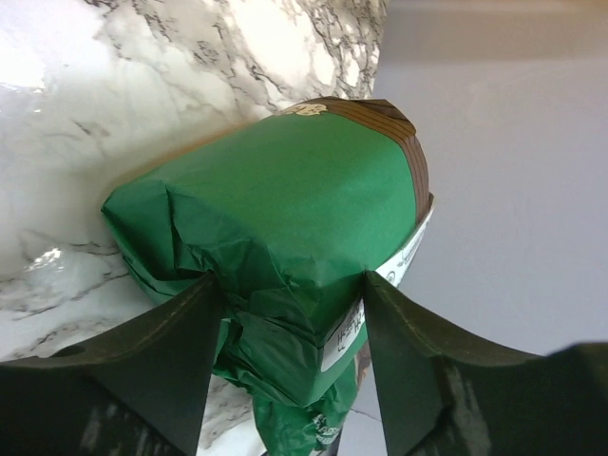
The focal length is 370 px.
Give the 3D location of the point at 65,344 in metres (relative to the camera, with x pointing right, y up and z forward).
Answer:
(-0.107, -0.050, 0.163)

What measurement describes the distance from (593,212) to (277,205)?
31.0 cm

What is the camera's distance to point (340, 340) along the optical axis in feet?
0.448

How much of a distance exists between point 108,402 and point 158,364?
0.78 inches

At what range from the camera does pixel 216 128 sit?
0.675 ft

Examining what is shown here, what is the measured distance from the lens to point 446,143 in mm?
357

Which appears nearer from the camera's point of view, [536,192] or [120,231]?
[120,231]

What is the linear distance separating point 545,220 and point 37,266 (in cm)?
36.2

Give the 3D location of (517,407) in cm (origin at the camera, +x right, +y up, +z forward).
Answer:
(2.6, -2.2, 4.5)

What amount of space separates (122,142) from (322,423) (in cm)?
20.5

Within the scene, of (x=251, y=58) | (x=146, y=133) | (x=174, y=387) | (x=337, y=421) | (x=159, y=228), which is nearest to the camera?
(x=174, y=387)

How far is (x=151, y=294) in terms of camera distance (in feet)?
0.558

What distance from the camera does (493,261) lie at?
342mm

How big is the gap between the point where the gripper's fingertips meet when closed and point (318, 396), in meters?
0.049

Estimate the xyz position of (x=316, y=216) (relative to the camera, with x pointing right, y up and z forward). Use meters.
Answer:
(0.003, 0.005, 0.126)

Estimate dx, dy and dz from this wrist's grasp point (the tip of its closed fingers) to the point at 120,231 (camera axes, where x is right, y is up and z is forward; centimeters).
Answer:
(-7.0, 1.9, 0.2)

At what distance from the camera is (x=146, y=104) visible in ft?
0.556

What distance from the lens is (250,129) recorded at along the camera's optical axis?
0.165 m

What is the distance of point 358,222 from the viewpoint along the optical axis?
0.442ft

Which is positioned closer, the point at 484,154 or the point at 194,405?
the point at 194,405

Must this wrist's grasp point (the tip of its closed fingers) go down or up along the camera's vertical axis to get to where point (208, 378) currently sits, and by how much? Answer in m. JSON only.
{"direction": "down", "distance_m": 0.029}

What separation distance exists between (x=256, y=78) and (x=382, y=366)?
0.596 ft

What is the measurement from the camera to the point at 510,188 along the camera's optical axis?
1.094ft

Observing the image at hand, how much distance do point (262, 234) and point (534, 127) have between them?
1.025 feet

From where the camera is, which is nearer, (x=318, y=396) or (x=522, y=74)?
(x=318, y=396)

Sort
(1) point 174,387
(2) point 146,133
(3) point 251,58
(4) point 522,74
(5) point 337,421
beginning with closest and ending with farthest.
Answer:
(1) point 174,387 < (2) point 146,133 < (3) point 251,58 < (5) point 337,421 < (4) point 522,74

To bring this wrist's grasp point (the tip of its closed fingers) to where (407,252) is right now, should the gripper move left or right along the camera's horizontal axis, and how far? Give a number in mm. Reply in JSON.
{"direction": "right", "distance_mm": 51}
